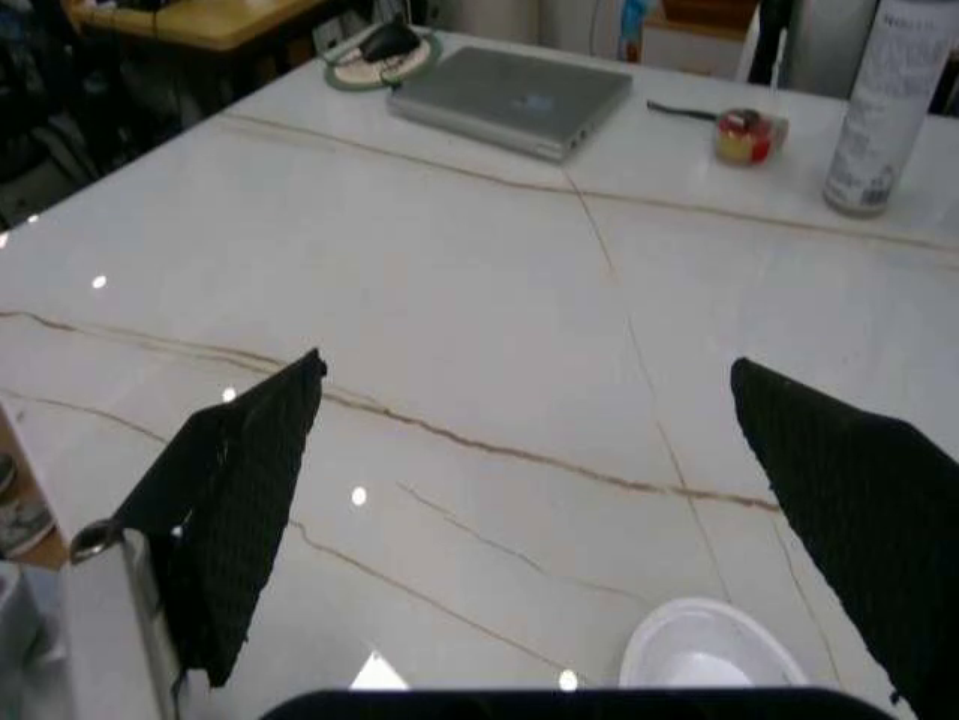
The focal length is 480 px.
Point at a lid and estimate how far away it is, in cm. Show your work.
Pixel: (705, 653)
Opposite edges: (628, 642), (779, 642)
Apparent size = 779 − 628 = 151 px
Actual size ≈ 7.8 cm
Depth = focal length × actual size ÷ apparent size = 480 × 7.8 ÷ 151 = 24.8 cm
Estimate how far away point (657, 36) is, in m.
1.912
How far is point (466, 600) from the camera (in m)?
0.288
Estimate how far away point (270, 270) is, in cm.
51.7
